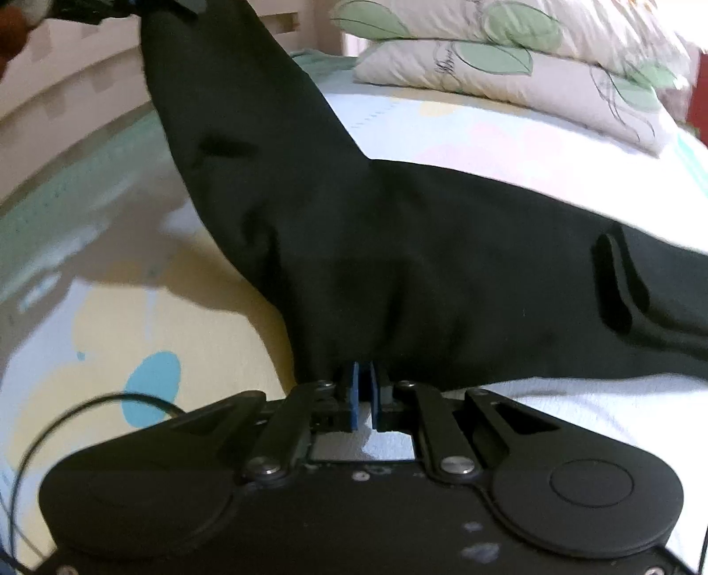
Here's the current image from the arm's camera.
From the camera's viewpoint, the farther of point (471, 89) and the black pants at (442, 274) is point (471, 89).
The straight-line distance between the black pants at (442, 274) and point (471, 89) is 458 mm.
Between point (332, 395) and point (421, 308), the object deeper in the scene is point (421, 308).
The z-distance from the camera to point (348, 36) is 818 mm.
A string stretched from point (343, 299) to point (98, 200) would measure 389 mm.
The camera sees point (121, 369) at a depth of 158 mm.
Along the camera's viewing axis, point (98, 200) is 312 mm out.
